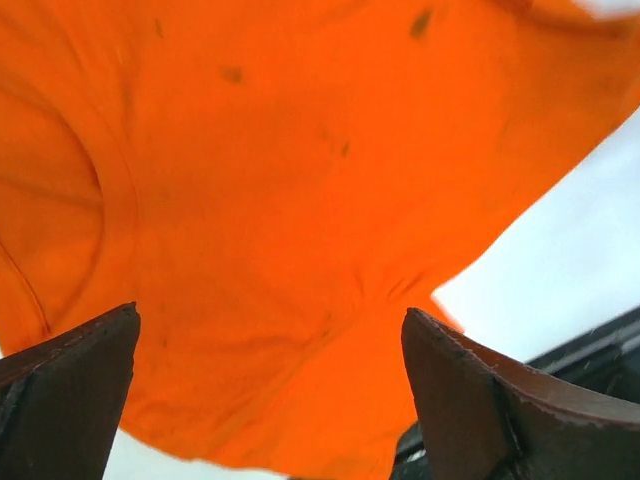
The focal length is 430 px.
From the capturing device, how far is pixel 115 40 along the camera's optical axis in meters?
0.228

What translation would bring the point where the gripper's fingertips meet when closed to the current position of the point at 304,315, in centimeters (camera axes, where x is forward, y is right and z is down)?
(15.5, 0.6, 2.8)

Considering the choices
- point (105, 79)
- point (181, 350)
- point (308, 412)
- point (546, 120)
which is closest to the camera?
point (105, 79)

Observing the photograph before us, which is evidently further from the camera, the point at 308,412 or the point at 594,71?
the point at 594,71

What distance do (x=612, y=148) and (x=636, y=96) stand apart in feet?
0.188

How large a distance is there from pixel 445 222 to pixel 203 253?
0.194 metres

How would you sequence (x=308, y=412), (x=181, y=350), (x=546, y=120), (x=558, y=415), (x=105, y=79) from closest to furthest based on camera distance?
(x=558, y=415) → (x=105, y=79) → (x=181, y=350) → (x=308, y=412) → (x=546, y=120)

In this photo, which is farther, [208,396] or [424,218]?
[424,218]

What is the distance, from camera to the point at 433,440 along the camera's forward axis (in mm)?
117

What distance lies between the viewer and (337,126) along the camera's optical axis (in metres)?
0.295

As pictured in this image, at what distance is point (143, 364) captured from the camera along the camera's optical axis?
25.5cm

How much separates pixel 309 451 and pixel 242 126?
23.9 centimetres

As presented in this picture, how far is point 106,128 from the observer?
9.11 inches

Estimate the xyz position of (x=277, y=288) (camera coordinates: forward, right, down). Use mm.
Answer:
(290, -29, 33)

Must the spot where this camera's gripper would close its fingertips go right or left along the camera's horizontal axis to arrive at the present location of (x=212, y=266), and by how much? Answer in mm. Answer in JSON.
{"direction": "left", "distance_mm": 51}

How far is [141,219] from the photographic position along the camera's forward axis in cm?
24.5

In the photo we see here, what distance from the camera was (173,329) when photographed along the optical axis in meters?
0.261

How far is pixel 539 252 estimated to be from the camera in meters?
0.407

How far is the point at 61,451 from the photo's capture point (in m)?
0.092

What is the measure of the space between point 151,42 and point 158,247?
0.382 ft

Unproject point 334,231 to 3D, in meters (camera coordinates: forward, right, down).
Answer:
(0.305, 0.009, -0.006)

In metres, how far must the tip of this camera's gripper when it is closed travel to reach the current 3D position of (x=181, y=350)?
0.144

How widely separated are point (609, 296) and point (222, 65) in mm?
451

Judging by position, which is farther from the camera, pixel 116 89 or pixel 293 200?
pixel 293 200

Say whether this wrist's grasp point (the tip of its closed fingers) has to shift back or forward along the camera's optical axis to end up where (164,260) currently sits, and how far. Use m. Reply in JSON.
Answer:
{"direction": "forward", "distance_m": 0.106}

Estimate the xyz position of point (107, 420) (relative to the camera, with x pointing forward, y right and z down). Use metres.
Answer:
(0.117, -0.060, 0.051)
